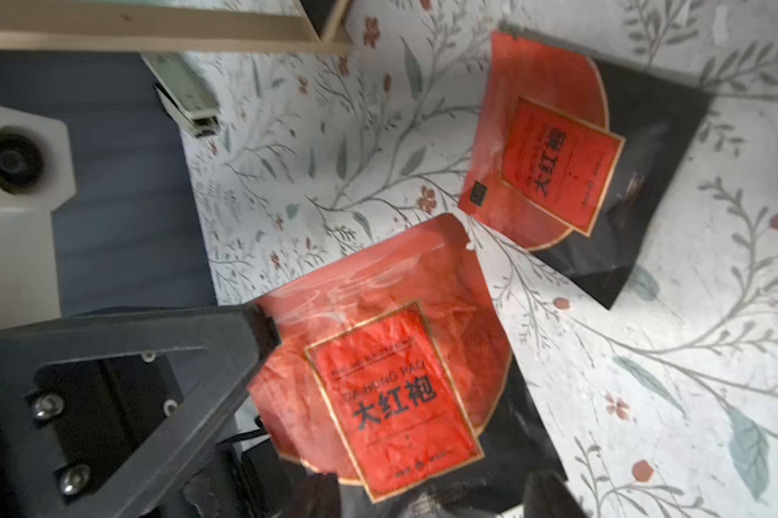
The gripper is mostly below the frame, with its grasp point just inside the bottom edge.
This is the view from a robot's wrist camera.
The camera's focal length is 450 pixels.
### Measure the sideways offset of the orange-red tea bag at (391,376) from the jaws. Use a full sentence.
Lining my fingers up with the orange-red tea bag at (391,376) takes a sideways move of 1.3 centimeters left.

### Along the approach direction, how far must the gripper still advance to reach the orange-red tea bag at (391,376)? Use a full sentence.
Counting only the direction the gripper points, the orange-red tea bag at (391,376) is ahead of the jaw tips by 3.4 centimeters.

